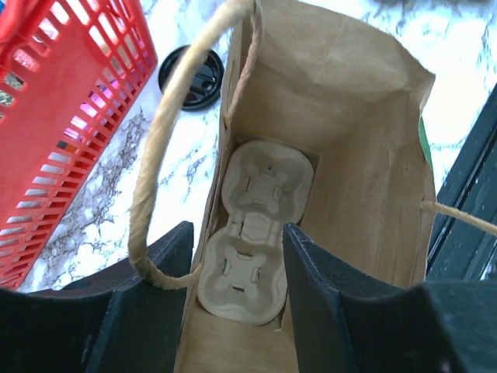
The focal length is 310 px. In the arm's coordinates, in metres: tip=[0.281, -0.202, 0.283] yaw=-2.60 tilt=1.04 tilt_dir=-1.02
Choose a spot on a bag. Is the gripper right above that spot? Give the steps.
Bag: pixel (318, 52)
Going straight down, the gripper lands at: (250, 235)
Gap right in the picture ~ 0.057 m
Gap up in the picture ~ 0.136 m
Picture right, in the arm's axes = (cos(yaw), sin(yaw)) = (cos(-2.60), sin(-2.60)) = (-0.857, -0.516)
Picture up, in the arm's axes = (-sin(yaw), cos(yaw)) = (0.516, -0.857)
Move = gap right * picture right + gap up * picture up = 0.057 * (-0.857, -0.516) + 0.136 * (0.516, -0.857) = (0.021, -0.146) m
Target = tip + move = (0.281, -0.202) + (0.021, -0.146) = (0.302, -0.348) m
Length of the move = sqrt(0.021**2 + (-0.146)**2) = 0.148 m
Lined up (within 0.02 m)? 0.148 >= 0.02, so no
